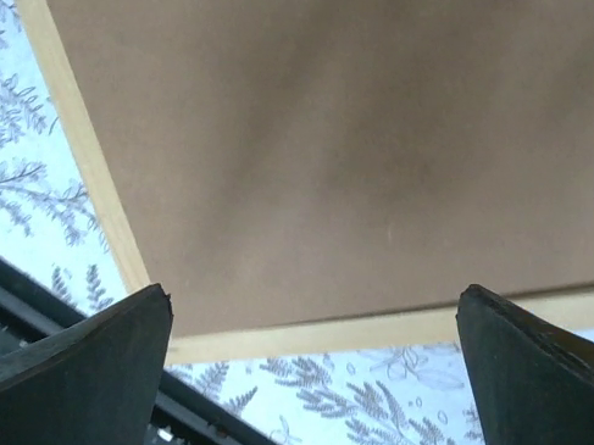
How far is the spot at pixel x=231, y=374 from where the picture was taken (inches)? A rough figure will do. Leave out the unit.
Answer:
10
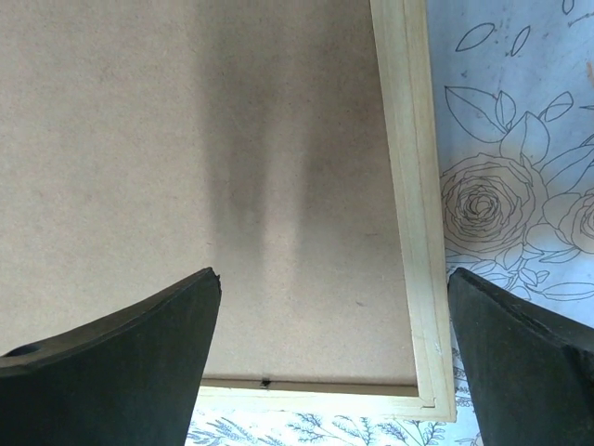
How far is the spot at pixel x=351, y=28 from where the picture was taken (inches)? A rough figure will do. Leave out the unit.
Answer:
5
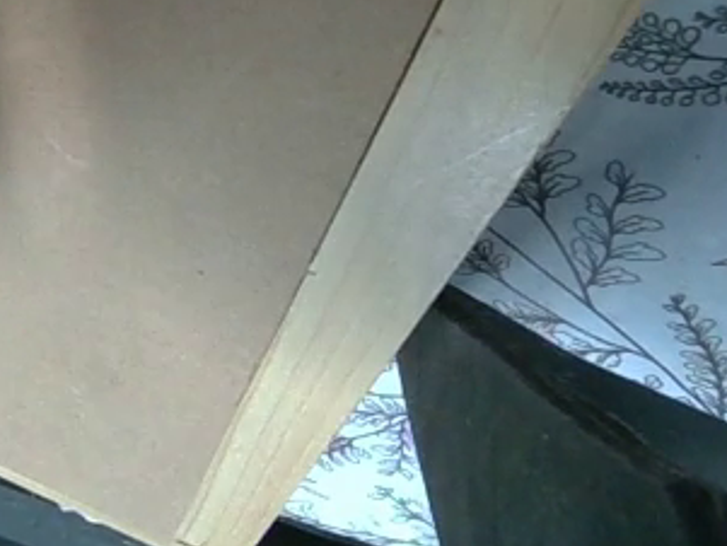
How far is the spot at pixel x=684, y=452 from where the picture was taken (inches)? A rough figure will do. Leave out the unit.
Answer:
4
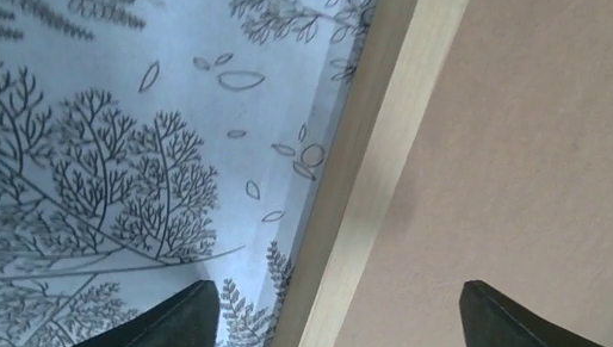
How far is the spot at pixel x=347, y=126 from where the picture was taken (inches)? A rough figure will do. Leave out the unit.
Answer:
6
